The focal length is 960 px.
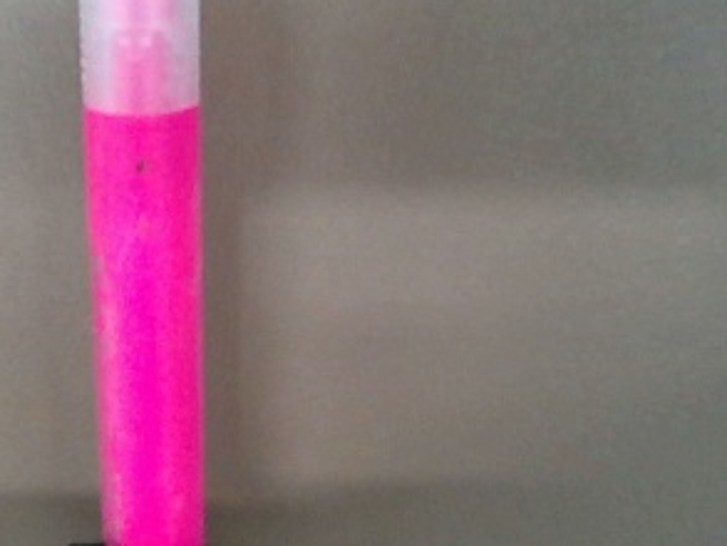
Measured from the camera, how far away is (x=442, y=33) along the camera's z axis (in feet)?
0.465

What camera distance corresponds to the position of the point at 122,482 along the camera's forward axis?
5.23 inches

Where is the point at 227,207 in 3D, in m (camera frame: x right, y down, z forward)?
(-0.021, -0.010, 0.148)

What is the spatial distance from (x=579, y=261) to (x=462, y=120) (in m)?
0.029

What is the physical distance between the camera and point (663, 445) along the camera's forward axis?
16.6cm

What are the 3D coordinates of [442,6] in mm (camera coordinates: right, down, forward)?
(11, -38, 140)

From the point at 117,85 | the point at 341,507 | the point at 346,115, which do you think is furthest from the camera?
the point at 341,507

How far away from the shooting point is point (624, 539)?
0.171m

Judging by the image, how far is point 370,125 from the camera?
0.145 meters

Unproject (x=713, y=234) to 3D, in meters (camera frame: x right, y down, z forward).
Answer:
(0.052, -0.006, 0.154)

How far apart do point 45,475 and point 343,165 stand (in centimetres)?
7.5

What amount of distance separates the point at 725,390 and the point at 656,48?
0.057 meters

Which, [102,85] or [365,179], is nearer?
[102,85]

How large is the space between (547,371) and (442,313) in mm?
20

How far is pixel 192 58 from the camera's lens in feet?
0.384

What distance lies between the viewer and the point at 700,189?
5.98 inches

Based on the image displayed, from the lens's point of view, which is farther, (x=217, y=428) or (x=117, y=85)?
(x=217, y=428)

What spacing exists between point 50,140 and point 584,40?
0.080 metres

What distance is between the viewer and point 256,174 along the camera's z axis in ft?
0.481

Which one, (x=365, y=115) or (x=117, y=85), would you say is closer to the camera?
(x=117, y=85)

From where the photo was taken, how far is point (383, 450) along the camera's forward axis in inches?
6.43

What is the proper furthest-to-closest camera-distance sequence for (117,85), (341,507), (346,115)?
1. (341,507)
2. (346,115)
3. (117,85)
